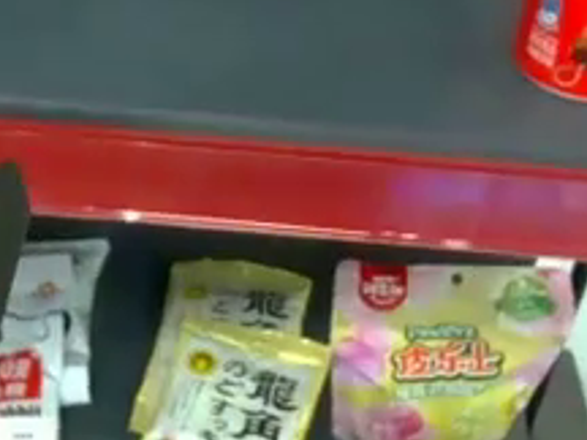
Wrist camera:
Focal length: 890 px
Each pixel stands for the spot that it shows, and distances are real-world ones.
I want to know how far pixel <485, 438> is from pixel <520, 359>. 4.7 in.
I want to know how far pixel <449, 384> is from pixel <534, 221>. 12.8 in.
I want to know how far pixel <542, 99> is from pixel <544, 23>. 1.4 in.
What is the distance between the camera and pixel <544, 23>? 15.8 in.
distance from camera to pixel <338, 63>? 16.7 in.
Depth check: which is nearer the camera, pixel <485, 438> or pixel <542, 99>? Pixel <542, 99>.
